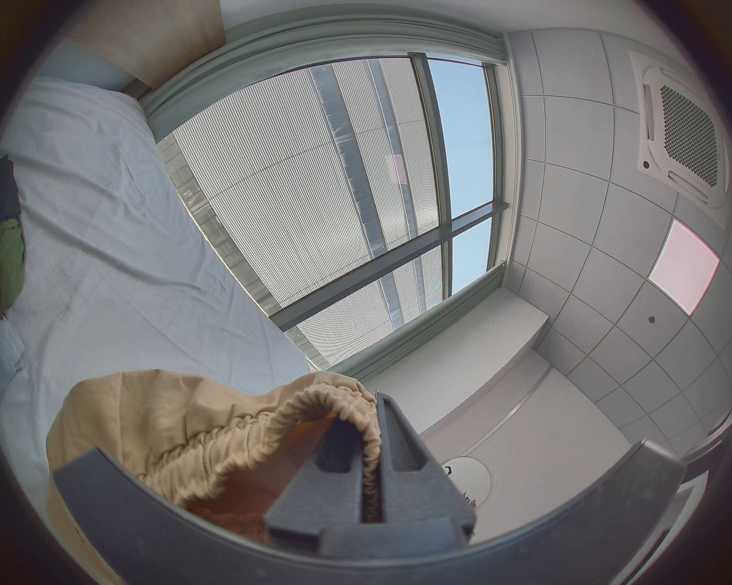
Query: What is the distance between the camera and pixel [328, 235]?
Result: About 1.3 m from the camera.
Query: How far into the scene is pixel [293, 320], counting from the camera?
Result: Roughly 1.4 m from the viewpoint.
Query: depth from camera for pixel [502, 254]
Result: It's 2.2 m away.
Query: Please report the distance between the lens and pixel [395, 315].
Result: That's 2.0 m.
Query: between pixel [204, 323] and pixel [399, 262] which is further from camera
Result: It would be pixel [399, 262].
Query: dist pixel [395, 315] to pixel [328, 235]?
Result: About 1.1 m apart.
